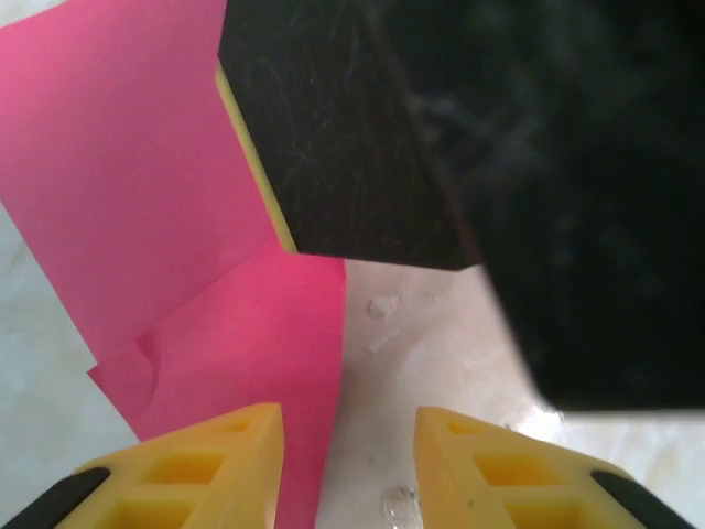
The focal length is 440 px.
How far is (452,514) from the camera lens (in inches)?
2.56

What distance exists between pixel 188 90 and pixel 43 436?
114mm

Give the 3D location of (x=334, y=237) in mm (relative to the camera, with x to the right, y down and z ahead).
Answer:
(-2, -4, 61)

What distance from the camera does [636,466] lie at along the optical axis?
0.390ft

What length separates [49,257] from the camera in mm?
133

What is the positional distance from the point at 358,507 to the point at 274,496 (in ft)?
0.144

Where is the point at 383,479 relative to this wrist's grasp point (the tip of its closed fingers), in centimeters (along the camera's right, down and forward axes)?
(1.0, 2.6, 2.8)

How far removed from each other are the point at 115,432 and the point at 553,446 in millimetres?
119

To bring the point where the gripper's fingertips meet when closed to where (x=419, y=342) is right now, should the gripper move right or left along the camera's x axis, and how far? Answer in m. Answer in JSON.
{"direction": "right", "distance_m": 0.020}

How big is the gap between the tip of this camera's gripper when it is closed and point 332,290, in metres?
0.044

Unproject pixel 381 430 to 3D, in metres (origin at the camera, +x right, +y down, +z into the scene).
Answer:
(0.010, 0.046, 0.123)

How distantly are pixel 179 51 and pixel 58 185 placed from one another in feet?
0.186

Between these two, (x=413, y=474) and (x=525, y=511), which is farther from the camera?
(x=413, y=474)

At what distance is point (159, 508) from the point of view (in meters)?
0.058

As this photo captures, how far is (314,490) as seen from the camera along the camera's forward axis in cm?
12.3

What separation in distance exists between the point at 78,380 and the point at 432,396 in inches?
4.15

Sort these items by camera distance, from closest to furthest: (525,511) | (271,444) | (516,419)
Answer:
(525,511) → (271,444) → (516,419)

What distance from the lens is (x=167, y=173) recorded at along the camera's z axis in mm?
133

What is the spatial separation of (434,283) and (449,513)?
0.226 feet

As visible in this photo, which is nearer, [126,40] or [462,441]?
[462,441]

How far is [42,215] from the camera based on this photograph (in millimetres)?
134

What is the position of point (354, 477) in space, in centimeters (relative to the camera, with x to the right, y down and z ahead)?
(0.2, 5.9, 12.2)

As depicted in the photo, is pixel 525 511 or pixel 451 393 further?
pixel 451 393

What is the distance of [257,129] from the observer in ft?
0.216

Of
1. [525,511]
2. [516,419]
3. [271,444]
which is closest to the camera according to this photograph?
[525,511]

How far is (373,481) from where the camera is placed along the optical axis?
0.122 metres

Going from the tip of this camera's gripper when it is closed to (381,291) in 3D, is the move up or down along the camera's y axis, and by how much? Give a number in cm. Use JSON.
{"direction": "up", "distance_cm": 2.8}
